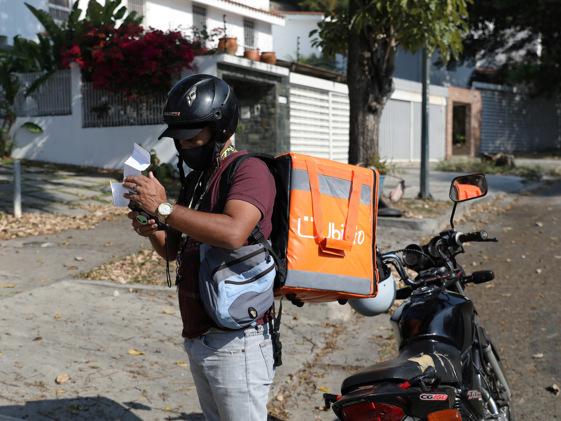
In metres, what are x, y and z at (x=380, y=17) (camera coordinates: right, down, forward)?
(1.43, -2.75, 7.94)

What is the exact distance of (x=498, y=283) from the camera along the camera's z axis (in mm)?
5977

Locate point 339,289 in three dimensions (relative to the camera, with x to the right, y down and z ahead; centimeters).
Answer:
(23, 31, 213)

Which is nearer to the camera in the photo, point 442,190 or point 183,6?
point 442,190

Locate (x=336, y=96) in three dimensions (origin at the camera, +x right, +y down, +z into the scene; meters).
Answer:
(1.70, -3.45, 16.71)

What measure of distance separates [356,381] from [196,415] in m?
1.62

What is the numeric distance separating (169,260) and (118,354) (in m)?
2.06

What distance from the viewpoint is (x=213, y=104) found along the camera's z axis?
2.04 meters

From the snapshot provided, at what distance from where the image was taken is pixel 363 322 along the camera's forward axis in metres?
5.03

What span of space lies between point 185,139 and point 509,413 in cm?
219

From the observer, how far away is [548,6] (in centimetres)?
2199

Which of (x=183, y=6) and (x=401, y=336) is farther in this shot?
(x=183, y=6)

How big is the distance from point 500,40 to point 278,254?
90.5ft

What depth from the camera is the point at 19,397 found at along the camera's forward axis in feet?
10.7

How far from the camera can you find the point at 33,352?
152 inches

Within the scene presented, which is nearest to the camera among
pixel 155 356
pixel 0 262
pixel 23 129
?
pixel 155 356

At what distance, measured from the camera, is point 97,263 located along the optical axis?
601 cm

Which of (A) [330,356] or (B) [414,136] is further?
(B) [414,136]

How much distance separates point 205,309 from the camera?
1.98m

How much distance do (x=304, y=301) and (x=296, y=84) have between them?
12915 mm

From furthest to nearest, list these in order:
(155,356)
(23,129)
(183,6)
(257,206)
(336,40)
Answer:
(183,6) > (23,129) > (336,40) > (155,356) > (257,206)

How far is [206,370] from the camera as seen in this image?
2030 millimetres

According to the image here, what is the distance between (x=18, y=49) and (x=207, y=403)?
45.7 ft
